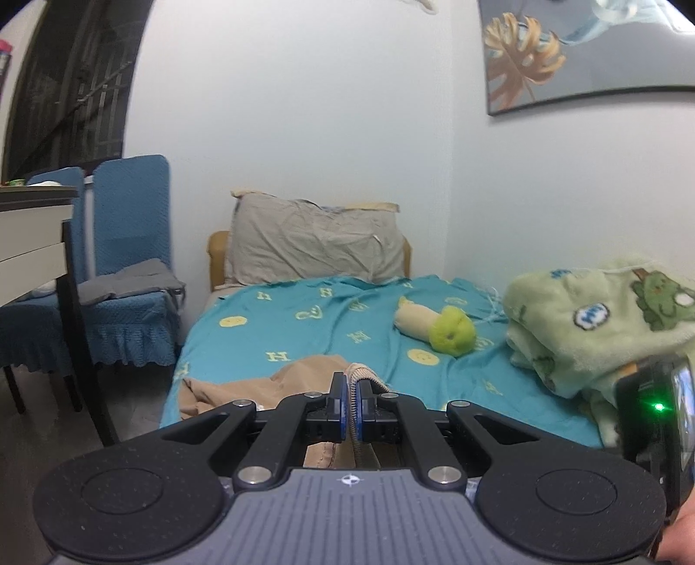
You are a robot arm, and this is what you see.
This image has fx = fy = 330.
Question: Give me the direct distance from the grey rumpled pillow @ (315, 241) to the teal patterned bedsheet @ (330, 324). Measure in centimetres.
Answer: About 47.3 cm

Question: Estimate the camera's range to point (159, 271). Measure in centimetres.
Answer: About 108.2 cm

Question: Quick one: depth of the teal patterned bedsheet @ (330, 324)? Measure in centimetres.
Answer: About 76.5 cm

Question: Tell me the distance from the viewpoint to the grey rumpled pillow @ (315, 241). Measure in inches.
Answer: About 45.1 in

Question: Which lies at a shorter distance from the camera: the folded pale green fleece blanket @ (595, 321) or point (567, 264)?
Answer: The folded pale green fleece blanket @ (595, 321)

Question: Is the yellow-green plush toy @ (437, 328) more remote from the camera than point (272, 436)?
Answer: Yes

